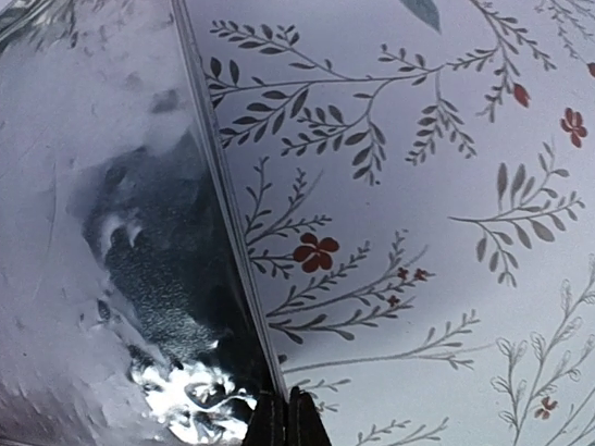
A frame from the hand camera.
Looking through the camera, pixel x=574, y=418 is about 4.9 inches away.
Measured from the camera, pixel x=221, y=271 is 4.8 inches away.
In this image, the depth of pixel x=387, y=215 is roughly 5.0 inches.
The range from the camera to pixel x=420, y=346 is 5.0 inches.
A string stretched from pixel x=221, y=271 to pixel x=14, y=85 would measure 4.9 inches.
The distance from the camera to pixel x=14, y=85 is 4.8 inches.
